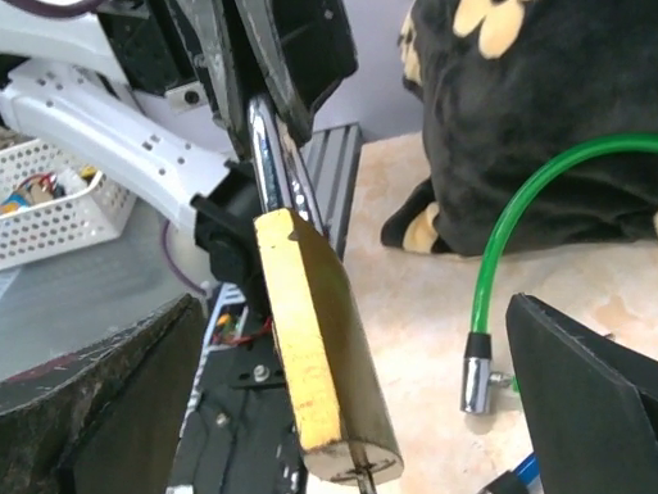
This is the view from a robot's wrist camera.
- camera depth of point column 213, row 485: 17.4in
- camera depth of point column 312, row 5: 8.0in
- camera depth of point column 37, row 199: 32.4in
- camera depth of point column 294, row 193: 6.0in
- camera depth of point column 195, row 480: 17.8in
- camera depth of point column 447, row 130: 19.1in
